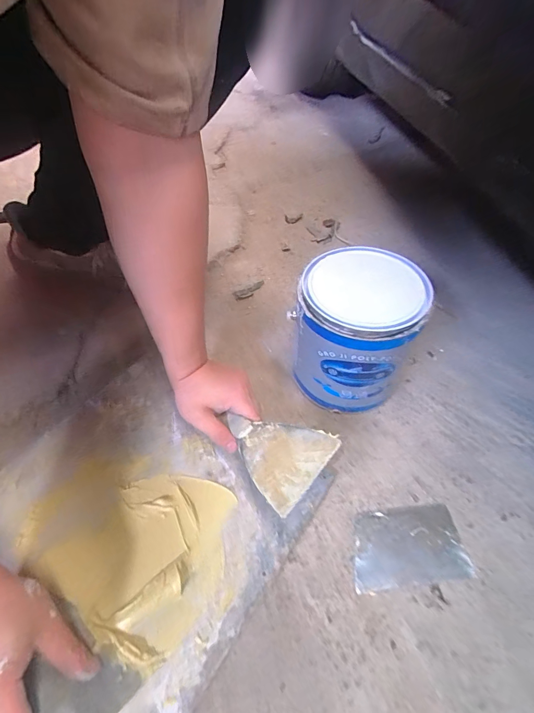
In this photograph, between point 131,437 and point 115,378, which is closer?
point 131,437

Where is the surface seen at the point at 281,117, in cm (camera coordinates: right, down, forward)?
(5.0, -80.5, 116.8)

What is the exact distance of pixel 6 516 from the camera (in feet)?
1.258

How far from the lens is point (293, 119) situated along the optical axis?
116.8 centimetres

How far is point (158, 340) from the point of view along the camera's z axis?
0.400 meters

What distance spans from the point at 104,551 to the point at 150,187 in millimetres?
365

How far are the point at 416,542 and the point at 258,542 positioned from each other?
18.0 cm

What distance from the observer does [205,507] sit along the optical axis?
1.298 ft

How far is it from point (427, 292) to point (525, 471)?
0.279 metres

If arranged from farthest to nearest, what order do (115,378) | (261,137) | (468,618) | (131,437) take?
(261,137) → (115,378) → (131,437) → (468,618)

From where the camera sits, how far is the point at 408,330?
37.6 cm

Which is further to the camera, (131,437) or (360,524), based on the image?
(131,437)

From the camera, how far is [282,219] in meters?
0.791

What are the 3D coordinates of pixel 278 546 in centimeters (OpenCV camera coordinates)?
(1.2, 20.5, 37.6)

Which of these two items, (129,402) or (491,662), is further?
(129,402)

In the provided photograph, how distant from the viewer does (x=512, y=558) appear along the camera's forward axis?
388 mm

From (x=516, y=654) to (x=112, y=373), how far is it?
56.7 cm

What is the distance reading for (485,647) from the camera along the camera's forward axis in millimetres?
340

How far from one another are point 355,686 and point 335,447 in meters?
0.212

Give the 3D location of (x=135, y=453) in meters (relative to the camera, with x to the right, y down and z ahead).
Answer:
(-0.164, 0.121, 0.433)

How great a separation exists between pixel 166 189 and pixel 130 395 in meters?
0.290

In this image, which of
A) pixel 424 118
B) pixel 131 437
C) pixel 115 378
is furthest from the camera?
pixel 424 118

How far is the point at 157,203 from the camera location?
312 millimetres
